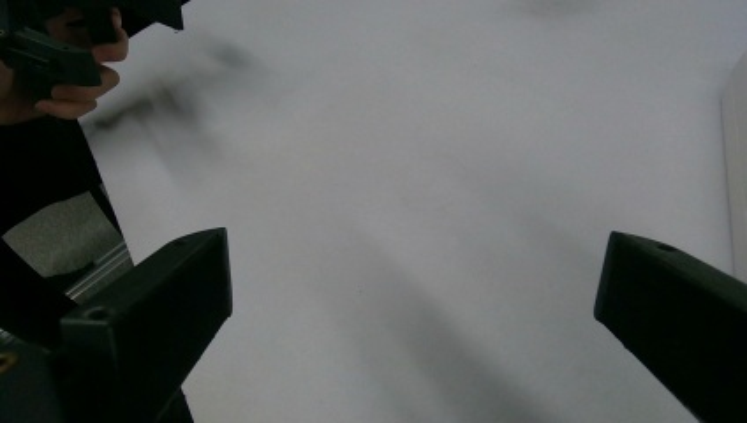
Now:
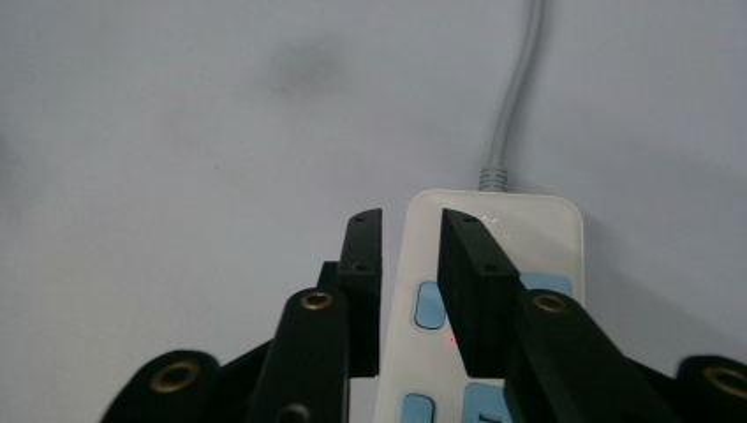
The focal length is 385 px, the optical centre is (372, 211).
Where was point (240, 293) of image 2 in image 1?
[519, 150]
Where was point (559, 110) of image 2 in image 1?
out of view
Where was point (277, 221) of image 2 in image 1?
[550, 98]
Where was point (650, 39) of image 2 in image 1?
out of view
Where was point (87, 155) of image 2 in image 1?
[335, 64]
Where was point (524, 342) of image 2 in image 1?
on the gripper
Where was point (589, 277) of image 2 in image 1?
out of view
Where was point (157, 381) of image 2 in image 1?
on the gripper
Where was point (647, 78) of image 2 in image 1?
out of view
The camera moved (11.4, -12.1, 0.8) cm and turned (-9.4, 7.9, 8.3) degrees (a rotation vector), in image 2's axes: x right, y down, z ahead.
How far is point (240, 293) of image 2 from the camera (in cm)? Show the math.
Match in image 1: (519, 150)
Lens distortion: small
With the camera's turn undone = (519, 150) rotated by (9.4, -7.9, -8.3) degrees = (451, 70)
Disparity in y = 70 - 293 = -223 px
Pixels from centre = 70 - 211 = -141 px
Depth = (focal length · move down - pixels from centre · move ahead) / disparity = (385 · (-12.1) - (-141) · 0.8) / (-223) = (-4658.5 - (-112.8)) / (-223) = -4545.7 / (-223) = 20.4 cm
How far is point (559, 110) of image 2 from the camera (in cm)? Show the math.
Match in image 1: out of view, so can't triangulate
Depth by eye ≈ 19.7 cm
